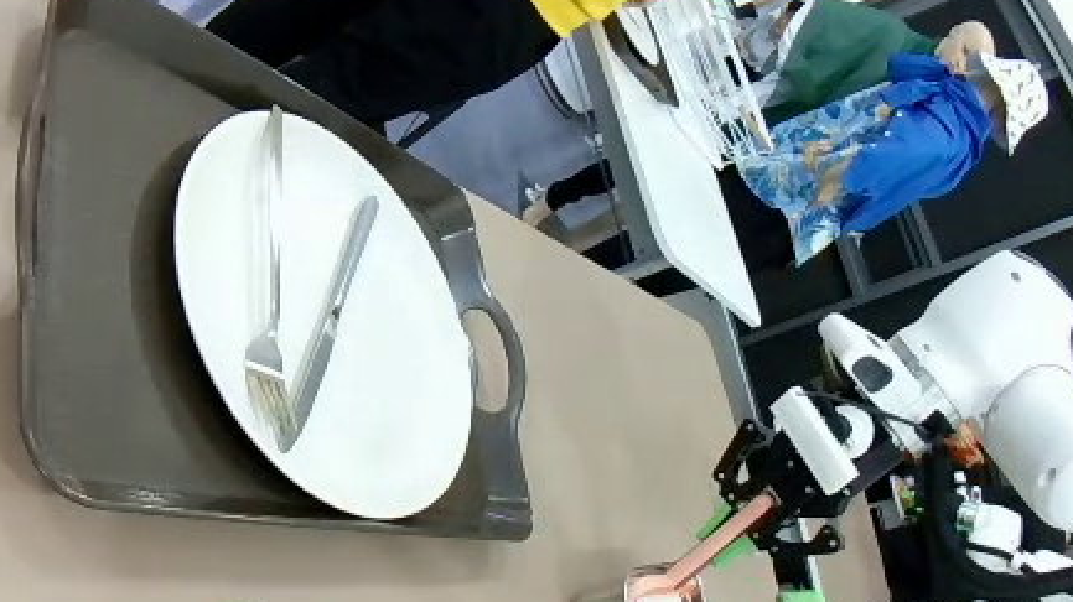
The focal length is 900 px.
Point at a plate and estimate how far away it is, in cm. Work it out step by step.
Position in the image: (382, 382)
Edge pixels: (225, 123), (418, 508)
Size in pixels = √((418 − 225)² + (508 − 123)²) = 431 px
Actual size ≈ 24.9 cm
Distance from the camera = focal length × actual size / size in pixels = 900 × 24.9 / 431 = 52.0 cm
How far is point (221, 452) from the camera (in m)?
0.43
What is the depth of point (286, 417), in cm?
46.2
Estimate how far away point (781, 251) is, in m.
2.41
